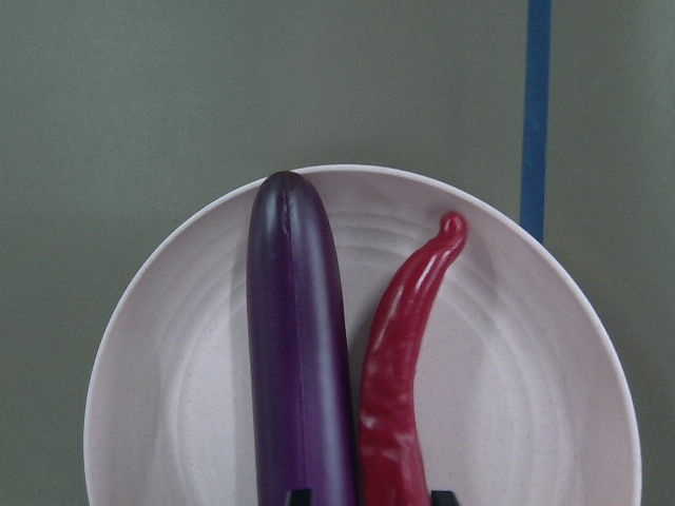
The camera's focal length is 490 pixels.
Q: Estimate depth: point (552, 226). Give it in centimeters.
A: ~20.8 cm.
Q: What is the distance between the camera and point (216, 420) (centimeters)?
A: ~22.6 cm.
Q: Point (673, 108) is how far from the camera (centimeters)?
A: ~20.3 cm.
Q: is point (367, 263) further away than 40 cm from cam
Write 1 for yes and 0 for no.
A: 0
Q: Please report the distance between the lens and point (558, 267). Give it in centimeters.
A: ~18.7 cm.
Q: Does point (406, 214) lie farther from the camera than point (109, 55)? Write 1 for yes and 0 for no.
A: 0
